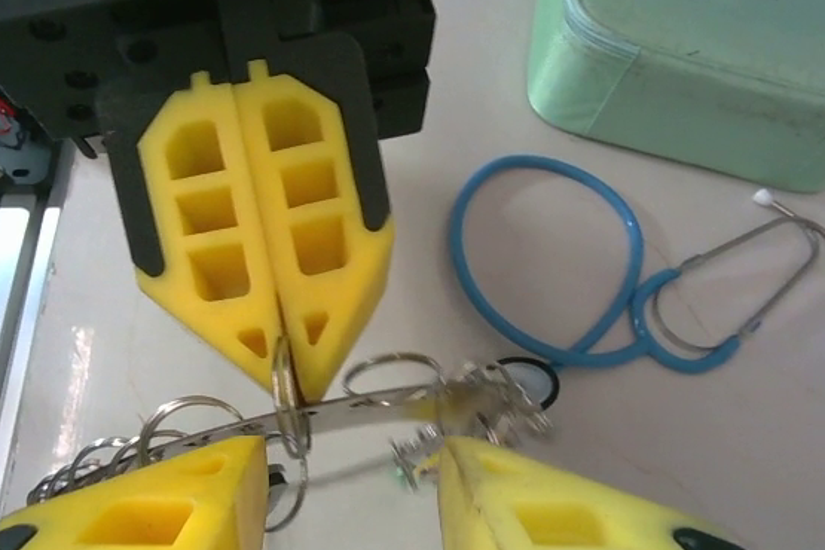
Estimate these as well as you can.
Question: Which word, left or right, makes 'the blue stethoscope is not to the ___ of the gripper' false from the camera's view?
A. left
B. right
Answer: B.

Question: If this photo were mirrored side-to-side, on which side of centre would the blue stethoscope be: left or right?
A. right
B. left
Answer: B.

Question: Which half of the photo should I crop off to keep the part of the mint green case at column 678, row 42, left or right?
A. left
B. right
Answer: A.

